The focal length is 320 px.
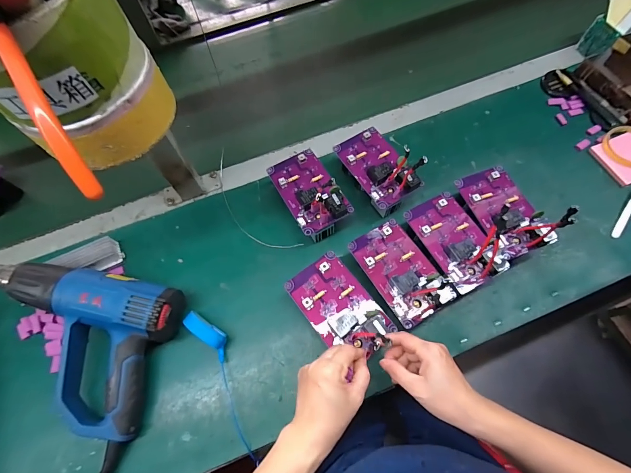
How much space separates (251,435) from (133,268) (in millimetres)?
312

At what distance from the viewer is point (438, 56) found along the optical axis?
68.6cm

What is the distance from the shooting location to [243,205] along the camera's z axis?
54.7 cm

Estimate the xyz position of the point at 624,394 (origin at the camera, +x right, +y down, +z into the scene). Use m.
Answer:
(0.984, 0.503, 1.002)

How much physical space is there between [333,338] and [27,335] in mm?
455

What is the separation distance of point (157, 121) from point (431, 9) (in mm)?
917

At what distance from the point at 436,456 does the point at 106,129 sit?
0.374m

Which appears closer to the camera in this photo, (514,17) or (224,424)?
(224,424)

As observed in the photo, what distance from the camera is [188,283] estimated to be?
0.495m

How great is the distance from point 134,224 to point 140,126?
31.8 cm

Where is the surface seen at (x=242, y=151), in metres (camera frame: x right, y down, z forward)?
(-0.163, -0.190, 0.702)

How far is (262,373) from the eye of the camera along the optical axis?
0.439 m

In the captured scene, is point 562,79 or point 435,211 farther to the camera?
point 562,79

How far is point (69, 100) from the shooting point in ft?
0.750

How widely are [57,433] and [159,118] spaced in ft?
1.434

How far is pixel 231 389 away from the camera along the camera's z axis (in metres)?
0.430

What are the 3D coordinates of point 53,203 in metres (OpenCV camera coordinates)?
(-0.477, -0.061, 0.574)

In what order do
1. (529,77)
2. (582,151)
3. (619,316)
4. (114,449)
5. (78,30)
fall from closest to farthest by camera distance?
1. (78,30)
2. (114,449)
3. (582,151)
4. (529,77)
5. (619,316)

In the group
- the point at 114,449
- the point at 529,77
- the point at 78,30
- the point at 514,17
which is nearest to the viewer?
the point at 78,30

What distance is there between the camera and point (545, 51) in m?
0.661

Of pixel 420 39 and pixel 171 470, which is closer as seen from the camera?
pixel 171 470

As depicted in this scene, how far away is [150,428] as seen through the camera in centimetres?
41.9

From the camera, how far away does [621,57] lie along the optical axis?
22.68 inches
